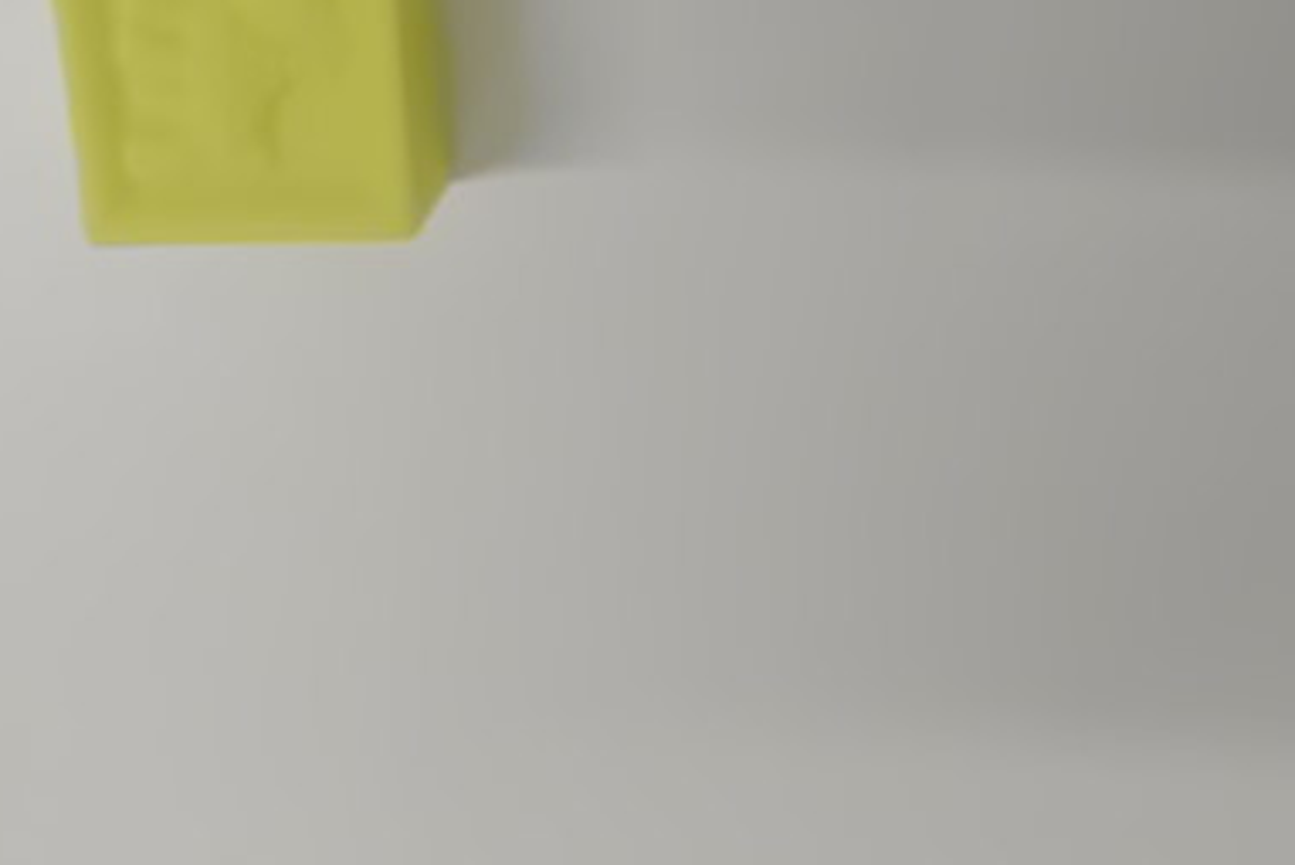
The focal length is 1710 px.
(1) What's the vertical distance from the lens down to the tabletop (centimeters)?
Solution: 32.7 cm.
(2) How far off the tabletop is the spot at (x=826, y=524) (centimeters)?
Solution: 0.0 cm.
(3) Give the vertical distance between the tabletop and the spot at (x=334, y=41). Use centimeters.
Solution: 4.8 cm.
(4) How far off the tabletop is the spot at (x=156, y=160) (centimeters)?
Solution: 5.0 cm.
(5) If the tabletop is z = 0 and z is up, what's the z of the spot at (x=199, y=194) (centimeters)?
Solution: 5.0 cm.
